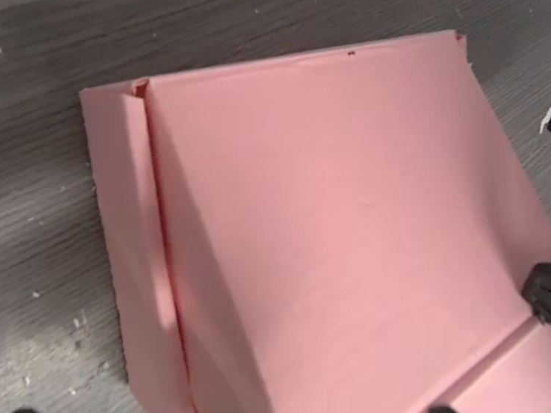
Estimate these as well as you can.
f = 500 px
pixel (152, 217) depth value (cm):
12.7
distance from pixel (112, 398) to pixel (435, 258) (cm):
11.8
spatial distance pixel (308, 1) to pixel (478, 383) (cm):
14.6
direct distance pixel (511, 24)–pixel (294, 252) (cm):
26.1
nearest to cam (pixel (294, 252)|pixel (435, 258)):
pixel (294, 252)
